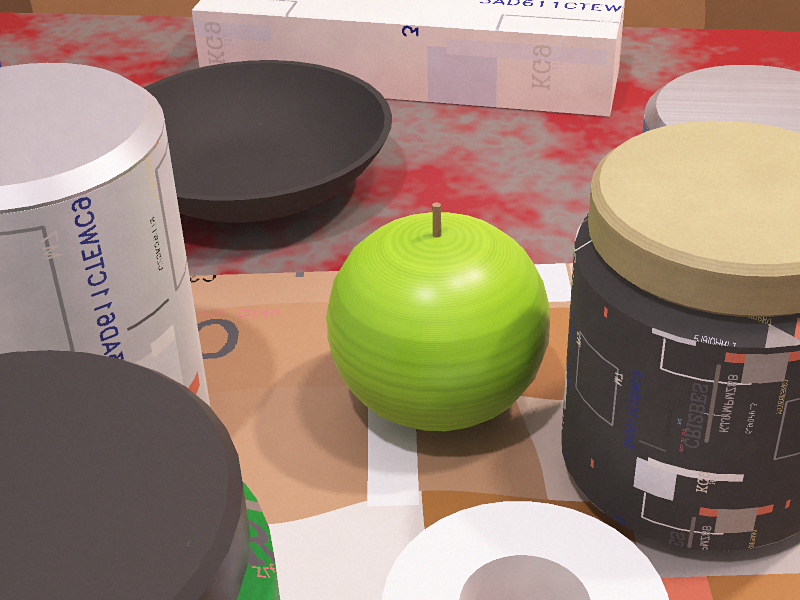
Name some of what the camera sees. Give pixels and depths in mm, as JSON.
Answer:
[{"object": "box", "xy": [435, 47], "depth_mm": 530}]

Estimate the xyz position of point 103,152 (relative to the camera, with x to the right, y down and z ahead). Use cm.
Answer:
(-7.1, -3.5, 29.3)

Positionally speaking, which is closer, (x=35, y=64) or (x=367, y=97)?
(x=35, y=64)

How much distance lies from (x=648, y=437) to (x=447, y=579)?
2.44 inches

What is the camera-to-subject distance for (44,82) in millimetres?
325

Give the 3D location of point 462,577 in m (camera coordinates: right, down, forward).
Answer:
(0.015, 0.068, 0.302)

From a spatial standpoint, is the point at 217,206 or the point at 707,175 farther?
the point at 217,206

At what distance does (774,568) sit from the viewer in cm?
32.6

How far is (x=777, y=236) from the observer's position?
0.931 ft

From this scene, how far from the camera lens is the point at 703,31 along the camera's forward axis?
0.600 metres

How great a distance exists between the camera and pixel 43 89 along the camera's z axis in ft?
1.055

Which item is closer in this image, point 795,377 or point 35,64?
point 795,377

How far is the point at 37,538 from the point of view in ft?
0.590

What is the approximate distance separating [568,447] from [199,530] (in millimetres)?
182

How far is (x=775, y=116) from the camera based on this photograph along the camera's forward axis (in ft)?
1.493

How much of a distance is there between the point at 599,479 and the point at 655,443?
0.028m

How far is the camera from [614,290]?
29.8 cm

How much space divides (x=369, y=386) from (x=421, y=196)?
5.99 inches
